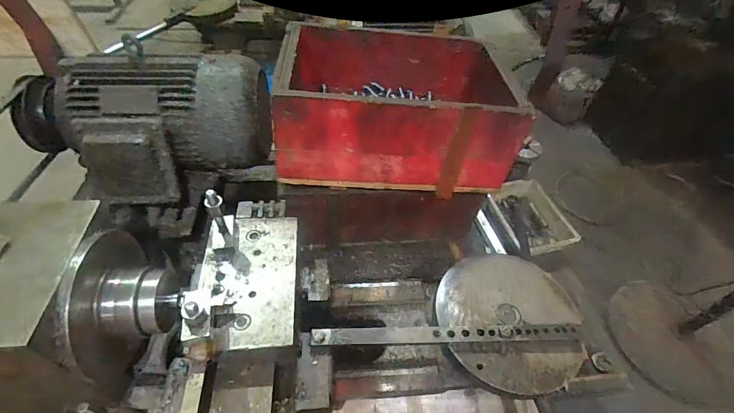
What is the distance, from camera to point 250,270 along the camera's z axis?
469mm

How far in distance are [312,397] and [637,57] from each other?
187.4cm

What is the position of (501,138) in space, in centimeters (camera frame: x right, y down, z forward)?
(18.7, -9.4, 53.4)

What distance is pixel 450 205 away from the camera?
2.191 feet

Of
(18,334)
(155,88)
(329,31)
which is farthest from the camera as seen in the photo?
(329,31)

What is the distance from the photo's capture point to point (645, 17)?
153.9 cm

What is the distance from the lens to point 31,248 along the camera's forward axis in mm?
361

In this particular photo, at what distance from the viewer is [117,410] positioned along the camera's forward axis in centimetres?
42.6

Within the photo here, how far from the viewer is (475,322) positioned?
495 mm

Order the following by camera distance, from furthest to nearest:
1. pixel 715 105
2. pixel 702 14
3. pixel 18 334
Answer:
1. pixel 715 105
2. pixel 702 14
3. pixel 18 334

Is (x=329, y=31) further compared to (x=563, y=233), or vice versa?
(x=563, y=233)

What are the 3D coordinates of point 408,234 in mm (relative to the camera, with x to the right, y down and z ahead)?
(78, 52, 732)

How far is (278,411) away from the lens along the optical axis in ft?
1.365

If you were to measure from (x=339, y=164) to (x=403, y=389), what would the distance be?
12.35 inches

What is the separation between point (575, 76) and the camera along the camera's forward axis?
1.743 metres

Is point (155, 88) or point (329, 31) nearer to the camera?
point (155, 88)

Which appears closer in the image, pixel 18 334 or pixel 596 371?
pixel 18 334

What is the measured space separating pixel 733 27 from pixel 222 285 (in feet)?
5.620

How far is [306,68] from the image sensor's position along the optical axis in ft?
2.174

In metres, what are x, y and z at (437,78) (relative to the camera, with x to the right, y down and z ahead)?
(0.129, -0.233, 0.700)

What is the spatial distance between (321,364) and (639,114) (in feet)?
6.352

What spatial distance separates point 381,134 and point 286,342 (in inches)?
11.36

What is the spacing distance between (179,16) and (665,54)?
1.756 m
